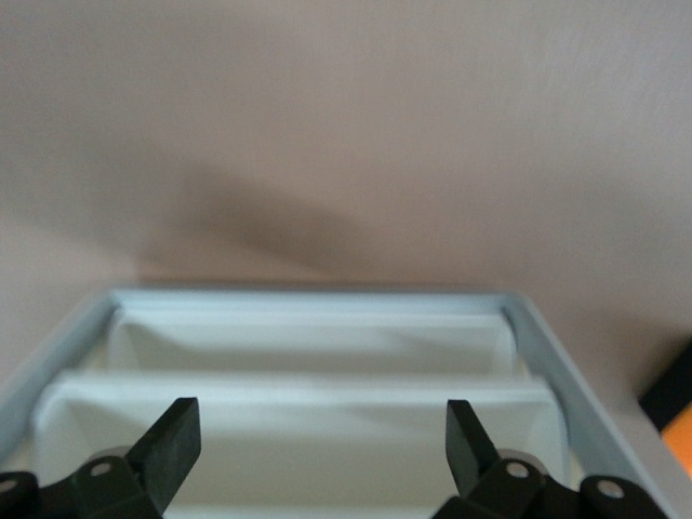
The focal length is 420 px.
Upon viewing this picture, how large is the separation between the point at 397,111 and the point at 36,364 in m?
0.231

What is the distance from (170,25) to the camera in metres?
0.211

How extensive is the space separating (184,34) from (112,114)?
6.2cm

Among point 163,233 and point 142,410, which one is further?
point 163,233

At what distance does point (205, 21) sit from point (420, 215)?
0.511 ft

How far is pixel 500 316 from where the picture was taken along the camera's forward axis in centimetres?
27.1

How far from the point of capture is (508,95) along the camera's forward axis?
0.222 metres

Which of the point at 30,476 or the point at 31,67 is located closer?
the point at 30,476

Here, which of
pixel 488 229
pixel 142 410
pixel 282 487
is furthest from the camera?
pixel 488 229

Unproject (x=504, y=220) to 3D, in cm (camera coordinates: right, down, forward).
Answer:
(9.5, -2.7, 25.7)

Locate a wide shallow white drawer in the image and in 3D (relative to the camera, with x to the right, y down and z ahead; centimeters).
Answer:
(303, 416), at (-2.3, 7.7, 21.1)

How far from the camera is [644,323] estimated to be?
0.291 meters

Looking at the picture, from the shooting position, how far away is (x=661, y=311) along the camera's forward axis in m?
0.286

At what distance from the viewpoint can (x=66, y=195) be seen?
10.16 inches

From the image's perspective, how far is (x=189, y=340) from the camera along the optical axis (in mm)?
273

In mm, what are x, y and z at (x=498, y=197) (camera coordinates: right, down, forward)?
(89, -40, 250)

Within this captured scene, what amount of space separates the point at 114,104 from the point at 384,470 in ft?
0.829

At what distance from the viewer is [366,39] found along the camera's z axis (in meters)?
0.211
